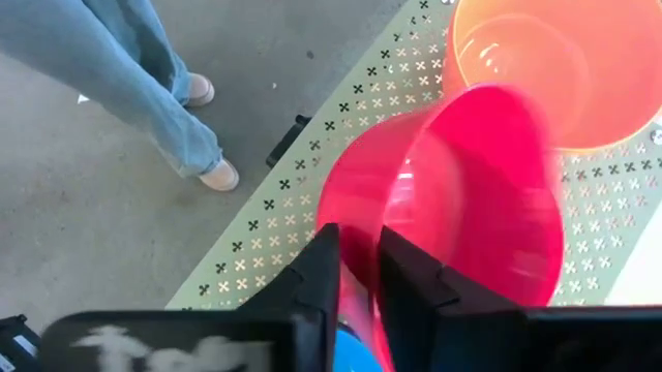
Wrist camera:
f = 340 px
**How much left-right adjustment before the fingers are lined up with the perforated green plate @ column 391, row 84? No need to be exact. Reply in plain English.**
Estimate: 3 centimeters to the right.

**tell me up or down in the wrist image to point at the perforated green plate
Reply in plain English.**
The gripper should go up.

**Camera-to-perforated green plate range? No need to be exact. Reply in plain English.**
Close to 23 centimeters.

